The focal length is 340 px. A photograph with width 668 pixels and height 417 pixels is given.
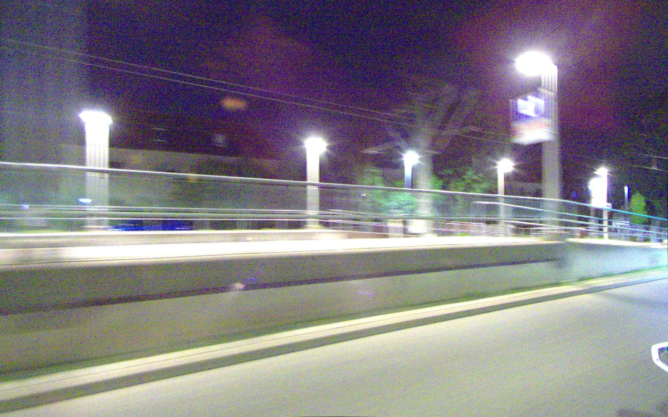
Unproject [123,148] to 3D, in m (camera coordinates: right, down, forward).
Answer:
(-15.05, -4.25, 24.17)

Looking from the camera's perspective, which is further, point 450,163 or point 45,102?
point 450,163

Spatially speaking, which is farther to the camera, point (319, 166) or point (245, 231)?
point (319, 166)

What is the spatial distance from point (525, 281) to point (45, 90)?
7.95m

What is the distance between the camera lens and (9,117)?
1528 inches

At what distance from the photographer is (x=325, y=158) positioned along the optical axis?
40.7 meters

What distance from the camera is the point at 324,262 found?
14.8 feet

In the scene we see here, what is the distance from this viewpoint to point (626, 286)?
7.31 m

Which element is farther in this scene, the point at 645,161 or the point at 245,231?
the point at 645,161

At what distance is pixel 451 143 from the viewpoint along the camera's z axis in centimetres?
2708

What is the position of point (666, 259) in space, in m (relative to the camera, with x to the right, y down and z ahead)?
(10.29, 1.45, 10.69)

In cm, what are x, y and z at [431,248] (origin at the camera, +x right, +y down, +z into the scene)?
(155, 58, 555)

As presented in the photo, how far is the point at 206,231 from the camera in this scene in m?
12.2

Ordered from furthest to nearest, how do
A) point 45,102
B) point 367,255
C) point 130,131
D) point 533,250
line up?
point 130,131 → point 533,250 → point 367,255 → point 45,102

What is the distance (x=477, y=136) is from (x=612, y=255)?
22.3 meters

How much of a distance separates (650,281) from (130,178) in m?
27.6

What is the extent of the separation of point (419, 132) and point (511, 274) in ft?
24.6

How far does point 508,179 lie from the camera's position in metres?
45.1

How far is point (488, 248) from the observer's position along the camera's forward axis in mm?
6232

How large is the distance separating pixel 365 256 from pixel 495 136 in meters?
26.2

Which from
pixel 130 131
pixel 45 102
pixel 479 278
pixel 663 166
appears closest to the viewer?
pixel 45 102

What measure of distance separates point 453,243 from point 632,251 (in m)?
7.26

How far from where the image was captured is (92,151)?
23295 millimetres
